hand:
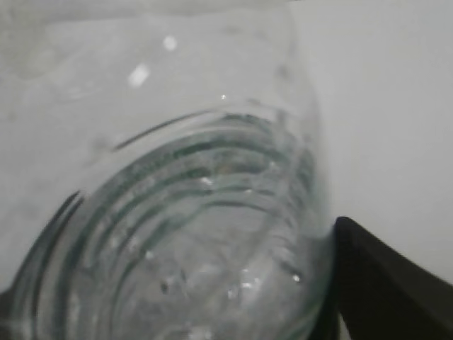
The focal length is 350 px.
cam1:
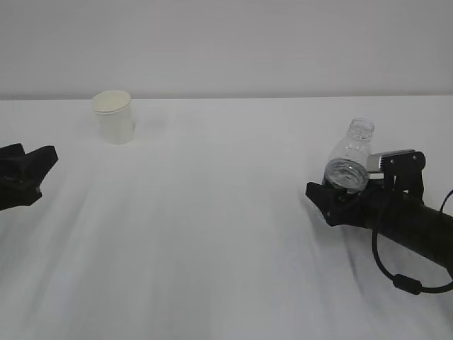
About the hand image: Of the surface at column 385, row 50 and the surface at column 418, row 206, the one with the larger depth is the surface at column 385, row 50.
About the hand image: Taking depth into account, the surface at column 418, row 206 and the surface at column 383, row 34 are 17.4 cm apart.
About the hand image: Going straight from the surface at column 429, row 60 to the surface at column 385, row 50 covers 3.4 cm.
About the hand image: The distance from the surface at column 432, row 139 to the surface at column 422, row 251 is 6.9 cm.
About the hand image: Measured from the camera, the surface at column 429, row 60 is 23.3 cm away.
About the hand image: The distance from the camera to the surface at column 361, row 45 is 27.3 cm.
